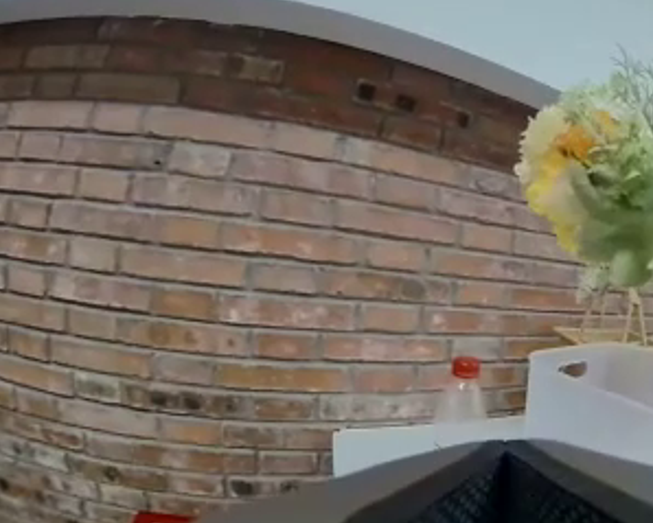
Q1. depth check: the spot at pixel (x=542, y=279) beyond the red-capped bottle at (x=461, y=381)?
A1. Yes

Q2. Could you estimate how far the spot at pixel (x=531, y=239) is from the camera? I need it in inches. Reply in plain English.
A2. The z-distance from the camera to the spot at pixel (x=531, y=239) is 23.0 in.

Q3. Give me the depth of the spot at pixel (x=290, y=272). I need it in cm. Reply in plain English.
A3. The distance between the lens and the spot at pixel (x=290, y=272) is 59.7 cm.

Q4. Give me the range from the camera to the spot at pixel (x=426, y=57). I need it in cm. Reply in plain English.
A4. The spot at pixel (x=426, y=57) is at a depth of 50.3 cm.

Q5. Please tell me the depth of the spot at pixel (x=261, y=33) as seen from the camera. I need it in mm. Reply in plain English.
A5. The depth of the spot at pixel (x=261, y=33) is 583 mm.

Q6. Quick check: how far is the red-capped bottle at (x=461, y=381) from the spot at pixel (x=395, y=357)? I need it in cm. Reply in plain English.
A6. Between the red-capped bottle at (x=461, y=381) and the spot at pixel (x=395, y=357), the distance is 27.7 cm.

